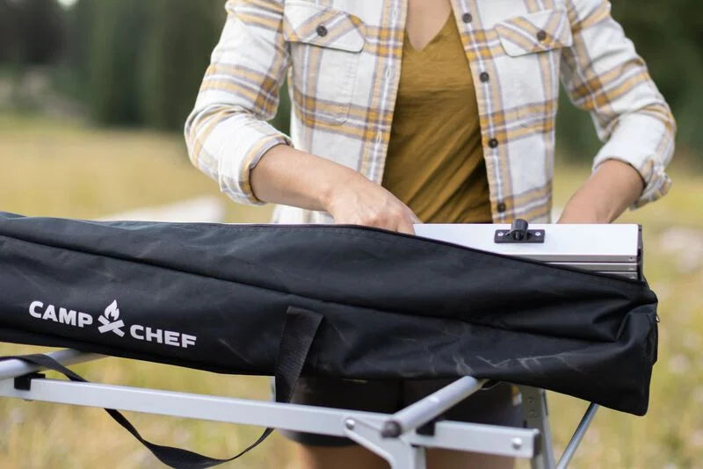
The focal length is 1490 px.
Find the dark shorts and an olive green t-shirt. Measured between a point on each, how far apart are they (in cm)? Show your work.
Dark shorts: pixel (400, 398), depth ≈ 215.7 cm
Olive green t-shirt: pixel (438, 135), depth ≈ 219.1 cm
Offset across the image ≈ 38.7 cm
Depth offset = 219.1 - 215.7 = 3.4 cm
Straight-line distance = sqrt(offset across the image^2 + depth offset^2) = sqrt(38.7^2 + 3.4^2) = 38.8 cm
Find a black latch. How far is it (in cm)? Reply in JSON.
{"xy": [518, 234], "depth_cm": 183.6}
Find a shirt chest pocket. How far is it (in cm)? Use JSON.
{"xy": [533, 63], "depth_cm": 224.6}
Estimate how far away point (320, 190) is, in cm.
193.9
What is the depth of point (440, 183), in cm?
220.9
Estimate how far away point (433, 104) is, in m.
2.185
